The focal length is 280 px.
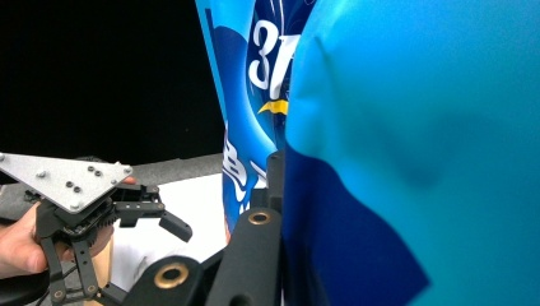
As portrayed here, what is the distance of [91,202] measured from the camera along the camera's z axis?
22.5cm

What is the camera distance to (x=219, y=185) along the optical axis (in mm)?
464

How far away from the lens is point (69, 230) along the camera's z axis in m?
0.24

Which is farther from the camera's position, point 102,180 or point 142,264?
point 142,264

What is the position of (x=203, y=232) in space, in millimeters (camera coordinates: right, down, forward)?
(-93, 112, 389)

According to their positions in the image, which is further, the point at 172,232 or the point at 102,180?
the point at 172,232

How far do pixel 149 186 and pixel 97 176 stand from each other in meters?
0.08

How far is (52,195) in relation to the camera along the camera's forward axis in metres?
0.22

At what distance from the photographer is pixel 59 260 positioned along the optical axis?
0.769 feet

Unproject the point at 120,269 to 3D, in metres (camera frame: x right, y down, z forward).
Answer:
(-0.188, 0.147, 0.347)

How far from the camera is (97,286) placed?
232 millimetres

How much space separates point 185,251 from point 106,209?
0.443 feet

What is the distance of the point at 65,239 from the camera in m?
0.25

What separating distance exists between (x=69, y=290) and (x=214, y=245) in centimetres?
17.0

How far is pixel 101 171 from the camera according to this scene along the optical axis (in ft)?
0.78

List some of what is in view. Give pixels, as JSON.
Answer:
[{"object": "blue bag", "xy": [413, 158]}]

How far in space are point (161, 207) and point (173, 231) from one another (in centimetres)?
3.1
